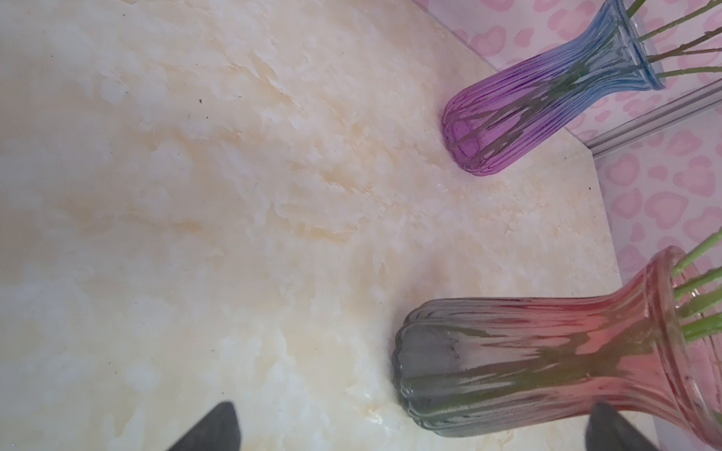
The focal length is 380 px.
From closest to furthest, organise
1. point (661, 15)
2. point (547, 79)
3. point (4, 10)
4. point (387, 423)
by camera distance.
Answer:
point (4, 10) → point (387, 423) → point (547, 79) → point (661, 15)

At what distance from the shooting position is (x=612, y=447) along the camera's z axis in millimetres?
78

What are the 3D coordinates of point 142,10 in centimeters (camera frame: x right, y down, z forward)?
(-15.2, -14.4, 28.7)

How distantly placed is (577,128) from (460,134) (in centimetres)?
50.8

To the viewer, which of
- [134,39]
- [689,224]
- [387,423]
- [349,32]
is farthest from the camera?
[689,224]

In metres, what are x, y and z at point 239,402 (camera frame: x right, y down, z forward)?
(-0.073, 0.102, 0.256)

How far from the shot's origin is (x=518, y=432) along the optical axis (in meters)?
0.401

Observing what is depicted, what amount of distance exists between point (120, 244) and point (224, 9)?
0.199m

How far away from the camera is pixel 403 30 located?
47.7 centimetres

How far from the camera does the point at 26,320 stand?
0.696 ft

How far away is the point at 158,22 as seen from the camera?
29.2 centimetres

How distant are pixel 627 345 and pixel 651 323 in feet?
0.073

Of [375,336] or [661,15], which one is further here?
[661,15]

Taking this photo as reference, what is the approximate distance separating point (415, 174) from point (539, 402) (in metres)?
0.242

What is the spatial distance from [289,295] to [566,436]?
1.275 ft

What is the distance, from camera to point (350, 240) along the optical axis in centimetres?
33.8

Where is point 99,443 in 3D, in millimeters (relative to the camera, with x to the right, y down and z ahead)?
(-128, 101, 215)

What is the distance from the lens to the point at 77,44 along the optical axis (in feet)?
0.846

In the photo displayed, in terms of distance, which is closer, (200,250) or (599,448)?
(599,448)

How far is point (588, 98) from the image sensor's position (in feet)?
1.200

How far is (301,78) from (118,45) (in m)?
0.136

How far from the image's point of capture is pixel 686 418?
16.6cm

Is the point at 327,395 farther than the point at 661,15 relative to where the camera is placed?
No
